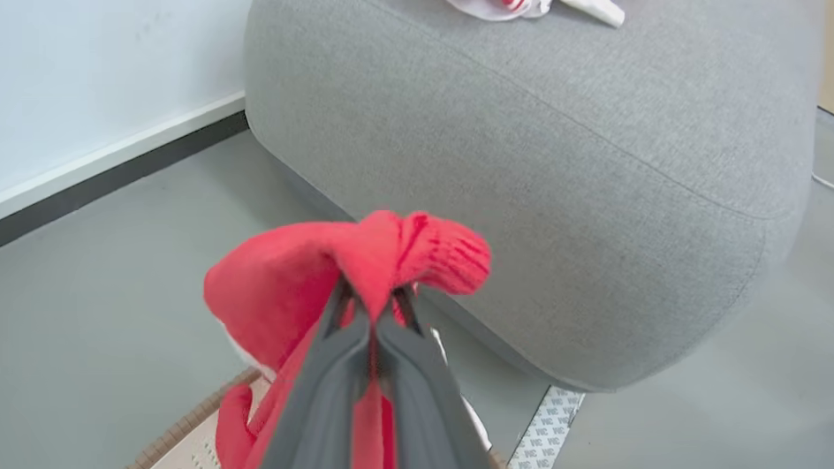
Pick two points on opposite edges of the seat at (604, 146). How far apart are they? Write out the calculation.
True size ≈ 54.0 cm
Edges: (263, 146), (813, 146)
Apparent size = 813 - 263 = 550 px
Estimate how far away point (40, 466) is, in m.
0.411
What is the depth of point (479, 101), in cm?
35.3
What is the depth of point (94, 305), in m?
0.530
